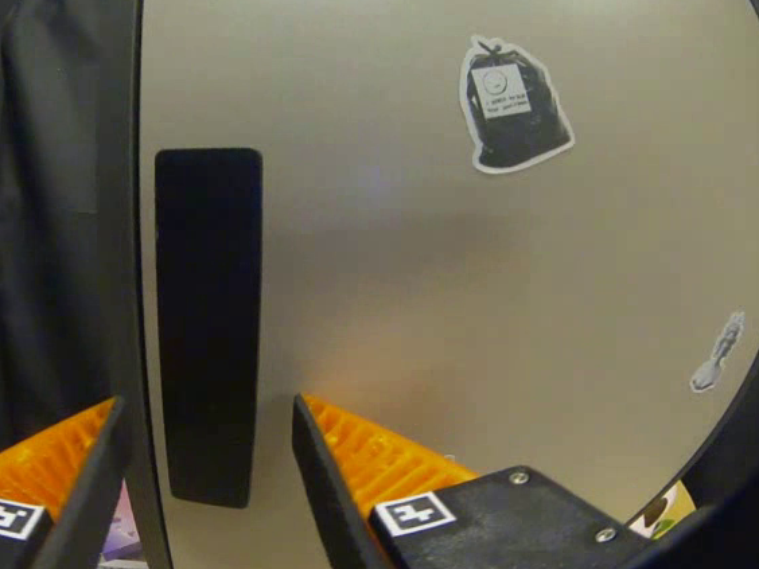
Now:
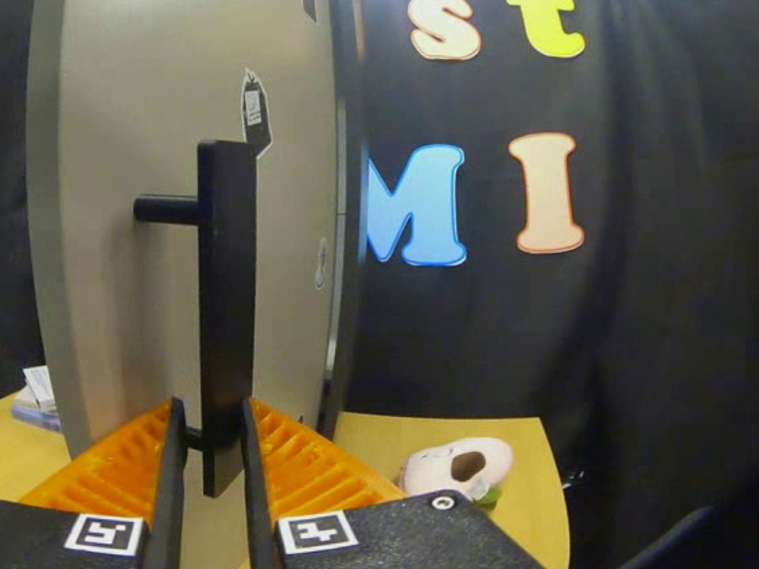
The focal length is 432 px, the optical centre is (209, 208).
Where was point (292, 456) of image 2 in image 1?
on the gripper
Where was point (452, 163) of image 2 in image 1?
hidden
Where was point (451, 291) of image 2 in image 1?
hidden
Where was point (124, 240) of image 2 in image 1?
moved
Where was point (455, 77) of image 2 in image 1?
hidden
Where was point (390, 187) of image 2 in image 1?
hidden
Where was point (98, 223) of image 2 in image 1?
moved
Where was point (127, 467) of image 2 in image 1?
on the gripper
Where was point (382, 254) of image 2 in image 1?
hidden
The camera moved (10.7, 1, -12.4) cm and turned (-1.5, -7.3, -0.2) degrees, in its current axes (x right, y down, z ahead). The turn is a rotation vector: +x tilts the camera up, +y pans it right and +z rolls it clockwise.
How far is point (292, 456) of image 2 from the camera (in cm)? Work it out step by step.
Same point in image 1: it moves with the camera, so can't triangulate
Estimated depth ≈ 9.7 cm
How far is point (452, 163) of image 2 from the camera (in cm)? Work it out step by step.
Same point in image 1: hidden, so can't triangulate
Estimated depth ≈ 80.8 cm
